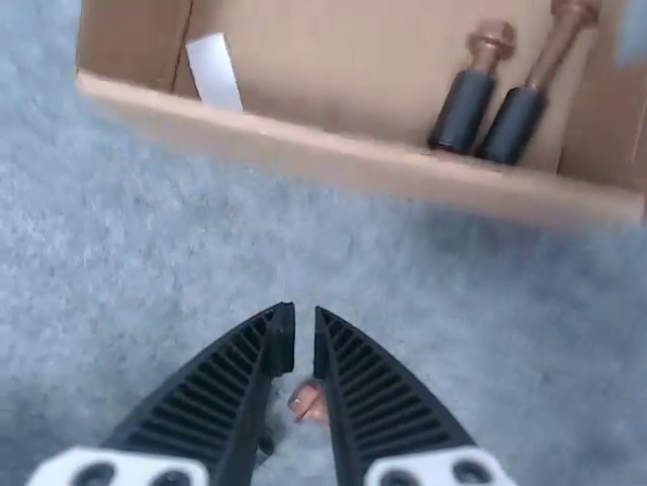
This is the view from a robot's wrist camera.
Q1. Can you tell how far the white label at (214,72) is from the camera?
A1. Approximately 8.4 inches.

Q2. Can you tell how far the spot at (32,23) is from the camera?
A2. Approximately 8.5 inches.

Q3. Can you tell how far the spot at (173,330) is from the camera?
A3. Approximately 8.3 inches.

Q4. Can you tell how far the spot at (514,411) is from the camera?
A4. Approximately 8.0 inches.

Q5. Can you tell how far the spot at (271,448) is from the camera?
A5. Approximately 8.0 inches.

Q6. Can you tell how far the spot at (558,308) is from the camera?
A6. Approximately 8.0 inches.

